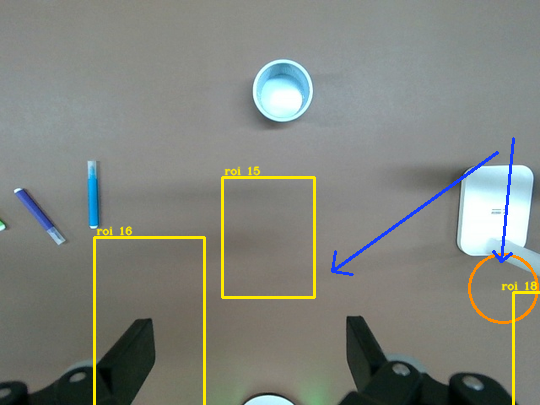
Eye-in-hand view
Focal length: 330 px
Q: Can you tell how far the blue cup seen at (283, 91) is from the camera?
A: 57.3 centimeters
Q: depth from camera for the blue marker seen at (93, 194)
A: 62.2 centimeters
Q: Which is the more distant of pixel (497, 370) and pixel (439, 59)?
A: pixel (497, 370)
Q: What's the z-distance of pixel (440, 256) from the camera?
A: 62.9 centimeters
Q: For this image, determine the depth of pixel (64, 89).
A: 59.4 centimeters
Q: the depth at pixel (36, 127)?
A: 61.0 centimeters
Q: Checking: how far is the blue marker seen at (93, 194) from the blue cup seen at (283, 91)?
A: 40.5 centimeters
